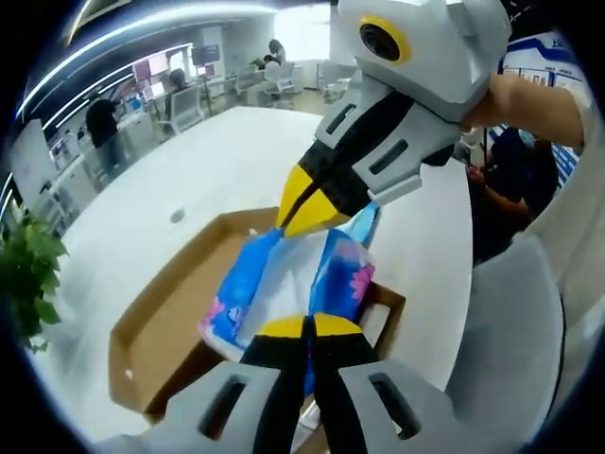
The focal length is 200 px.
need distance the point at [398, 190] to the point at [224, 82]
Report lengths in millimetres. No need to be exact.
=> About 3965 mm
How far is the point at [398, 190] from me, looking through this camera, in millimetres? No need to be exact.
=> About 102 mm
Which of the point at [433, 145] and the point at [317, 107] is the camera farther from?
=> The point at [317, 107]
I need the actual distance from the point at [330, 53] to the point at [317, 107], not the on-screen one. Report lengths in millimetres. No need to be exact.
=> About 1847 mm
What depth does the camera see the point at [242, 204] at, in millimetres? No need to be exact.
=> About 403 mm
For the point at [330, 53] and the point at [224, 82], whose distance to the camera is larger?
=> The point at [330, 53]
